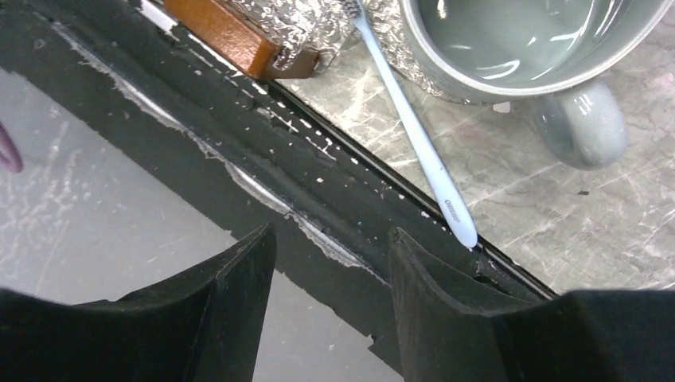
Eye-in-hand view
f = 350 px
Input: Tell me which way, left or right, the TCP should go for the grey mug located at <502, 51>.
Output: Right.
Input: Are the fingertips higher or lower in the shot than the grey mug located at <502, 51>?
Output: Lower.
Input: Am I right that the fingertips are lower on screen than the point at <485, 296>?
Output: No.
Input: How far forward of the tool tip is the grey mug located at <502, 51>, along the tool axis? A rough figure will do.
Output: 4 inches.
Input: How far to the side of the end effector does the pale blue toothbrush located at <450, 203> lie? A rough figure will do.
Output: Right by 3 inches.
